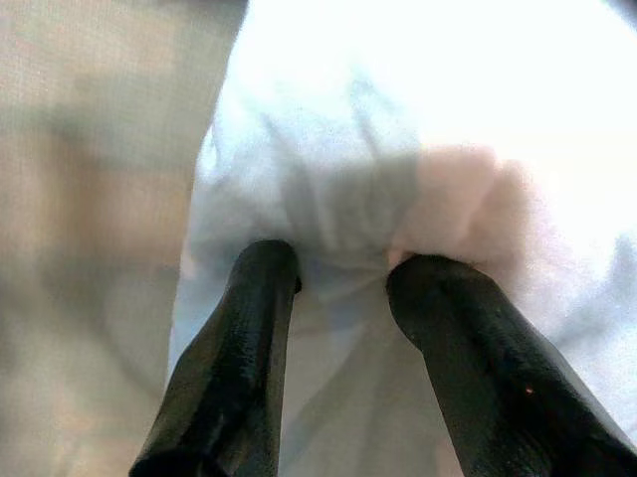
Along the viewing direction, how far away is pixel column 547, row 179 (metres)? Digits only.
0.076
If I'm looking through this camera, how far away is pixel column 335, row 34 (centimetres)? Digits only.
7.2
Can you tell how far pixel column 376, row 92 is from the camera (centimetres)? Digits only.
7.5
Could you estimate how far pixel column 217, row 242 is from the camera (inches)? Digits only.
3.8
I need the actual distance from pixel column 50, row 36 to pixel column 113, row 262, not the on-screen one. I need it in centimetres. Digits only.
5.3
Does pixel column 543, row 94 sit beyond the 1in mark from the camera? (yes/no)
yes
